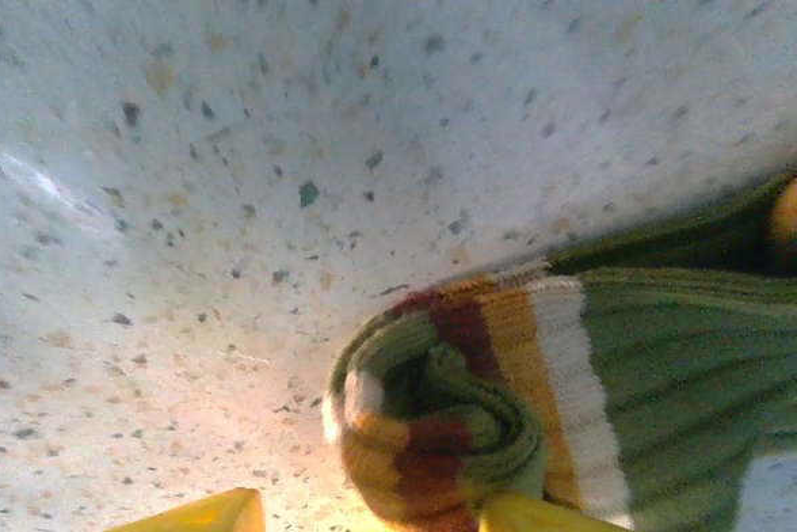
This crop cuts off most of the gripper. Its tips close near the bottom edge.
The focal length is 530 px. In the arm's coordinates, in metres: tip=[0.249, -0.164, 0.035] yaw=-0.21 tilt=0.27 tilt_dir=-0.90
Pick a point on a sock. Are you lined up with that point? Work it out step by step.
Sock: pixel (609, 379)
Where the gripper would land: (370, 519)
Error right in the picture ~ 0.052 m
Error up in the picture ~ 0.011 m
Picture right, in the arm's axes = (cos(yaw), sin(yaw)) = (cos(-0.21), sin(-0.21)) = (0.978, -0.208)
Picture up, in the arm's axes = (-sin(yaw), cos(yaw)) = (0.208, 0.978)
Move = error right * picture right + error up * picture up = 0.052 * (0.978, -0.208) + 0.011 * (0.208, 0.978) = (0.053, 0.000) m
New position = tip + move = (0.249, -0.164) + (0.053, 0.000) = (0.302, -0.164) m
Distance to move = sqrt(0.053**2 + 0.000**2) = 0.053 m
Lined up (within 0.02 m)? 0.053 >= 0.02, so no
